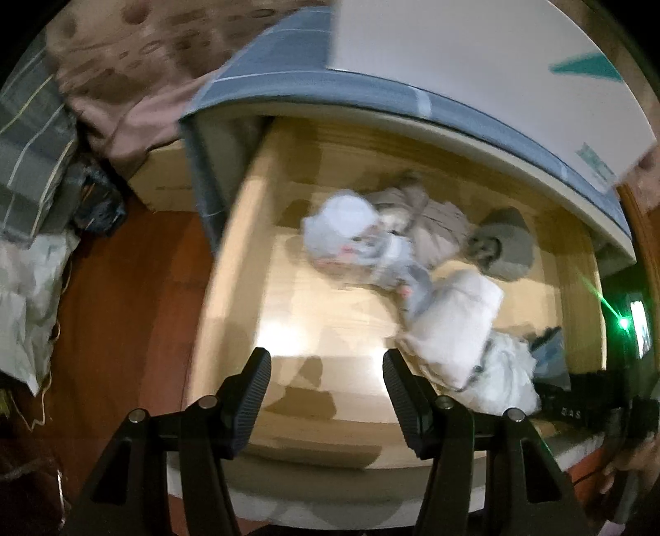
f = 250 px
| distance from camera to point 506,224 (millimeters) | 221 |
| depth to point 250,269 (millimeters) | 168 |
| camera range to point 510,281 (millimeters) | 239 |
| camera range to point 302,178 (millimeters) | 252 |
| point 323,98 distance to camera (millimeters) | 103 |
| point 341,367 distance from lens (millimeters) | 203 |
